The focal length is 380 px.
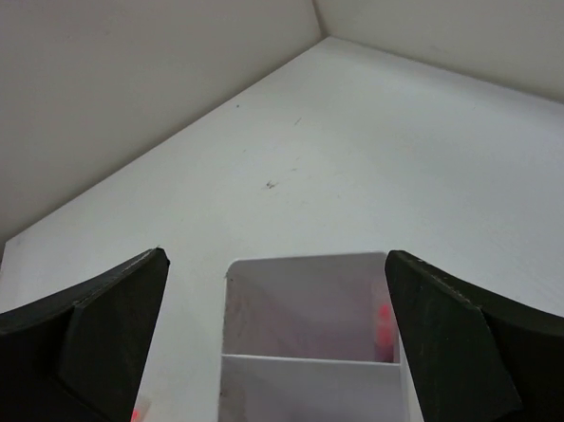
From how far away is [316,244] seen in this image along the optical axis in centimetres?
37.9

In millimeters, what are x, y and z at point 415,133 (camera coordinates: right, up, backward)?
(157, 92, -442)

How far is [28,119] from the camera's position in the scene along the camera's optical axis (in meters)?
0.579

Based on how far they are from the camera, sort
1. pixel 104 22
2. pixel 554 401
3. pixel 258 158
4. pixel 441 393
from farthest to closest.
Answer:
1. pixel 104 22
2. pixel 258 158
3. pixel 441 393
4. pixel 554 401

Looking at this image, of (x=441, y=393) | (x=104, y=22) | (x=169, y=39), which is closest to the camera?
(x=441, y=393)

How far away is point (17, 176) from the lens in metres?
0.615

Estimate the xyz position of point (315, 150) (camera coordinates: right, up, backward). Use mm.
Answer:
(44, 79, -489)

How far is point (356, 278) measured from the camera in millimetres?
202

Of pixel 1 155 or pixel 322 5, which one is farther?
pixel 322 5

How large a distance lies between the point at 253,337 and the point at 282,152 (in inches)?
12.81

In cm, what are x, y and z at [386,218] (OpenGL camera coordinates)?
(10.3, -0.7, -37.0)

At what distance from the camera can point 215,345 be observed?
340mm

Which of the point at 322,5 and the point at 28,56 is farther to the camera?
the point at 322,5

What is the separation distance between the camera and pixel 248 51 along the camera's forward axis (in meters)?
0.688

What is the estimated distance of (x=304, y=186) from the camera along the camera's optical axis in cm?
44.7

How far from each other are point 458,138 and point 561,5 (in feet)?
0.472

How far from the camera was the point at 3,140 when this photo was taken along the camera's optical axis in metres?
0.578

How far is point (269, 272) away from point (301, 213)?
20.8 cm

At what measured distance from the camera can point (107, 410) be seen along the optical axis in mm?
99

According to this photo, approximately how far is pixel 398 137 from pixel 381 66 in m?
0.184

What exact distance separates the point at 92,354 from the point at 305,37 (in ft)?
2.443

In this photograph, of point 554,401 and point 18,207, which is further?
point 18,207

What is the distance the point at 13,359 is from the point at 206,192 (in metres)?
0.455
